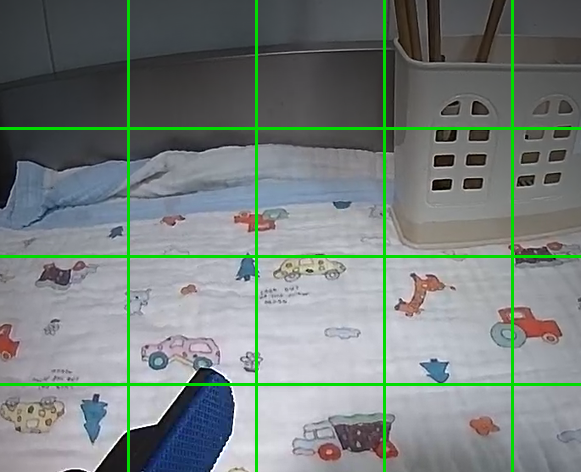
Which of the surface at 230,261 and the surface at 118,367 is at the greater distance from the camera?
The surface at 230,261
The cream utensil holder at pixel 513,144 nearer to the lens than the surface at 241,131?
Yes
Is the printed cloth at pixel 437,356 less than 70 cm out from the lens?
Yes
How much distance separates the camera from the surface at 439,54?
Roughly 34.2 cm
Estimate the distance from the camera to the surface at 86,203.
Roughly 47.9 cm
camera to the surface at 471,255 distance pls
Roughly 36.5 cm
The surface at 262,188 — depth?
Roughly 45.4 cm
